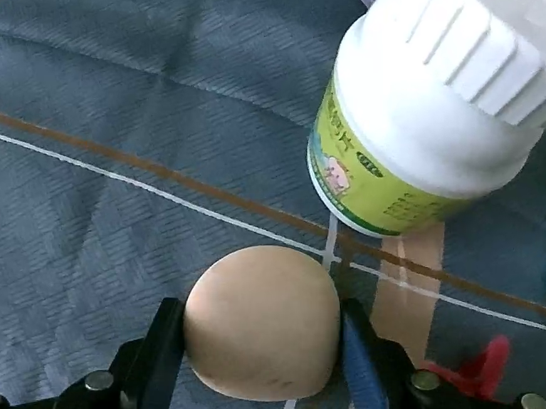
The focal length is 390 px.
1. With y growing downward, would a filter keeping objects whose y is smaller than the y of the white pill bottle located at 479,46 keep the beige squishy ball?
no
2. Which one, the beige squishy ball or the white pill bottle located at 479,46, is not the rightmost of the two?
the beige squishy ball
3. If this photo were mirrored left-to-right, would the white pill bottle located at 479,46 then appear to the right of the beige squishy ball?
no
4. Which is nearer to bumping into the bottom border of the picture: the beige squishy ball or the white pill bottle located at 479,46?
the beige squishy ball
